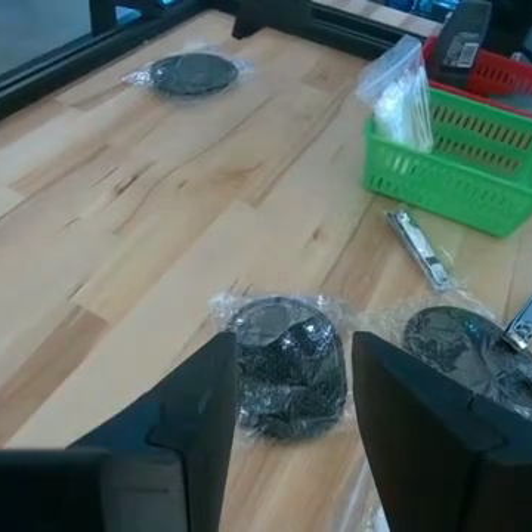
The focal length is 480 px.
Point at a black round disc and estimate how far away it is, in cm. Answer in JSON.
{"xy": [189, 74], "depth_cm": 50.8}
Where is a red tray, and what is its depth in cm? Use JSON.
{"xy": [501, 76], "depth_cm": 48.7}
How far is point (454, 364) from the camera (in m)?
0.293
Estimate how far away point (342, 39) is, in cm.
59.0
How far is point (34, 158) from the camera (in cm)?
39.7
